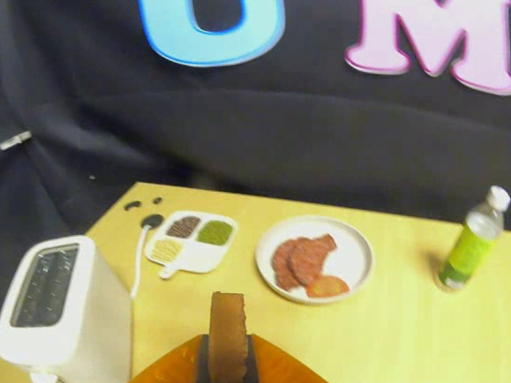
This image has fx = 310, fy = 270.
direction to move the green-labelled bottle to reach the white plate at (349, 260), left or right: left
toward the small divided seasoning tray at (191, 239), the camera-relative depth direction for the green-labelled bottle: farther
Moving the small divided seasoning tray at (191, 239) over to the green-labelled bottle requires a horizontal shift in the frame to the right.
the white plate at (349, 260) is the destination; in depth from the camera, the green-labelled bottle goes farther
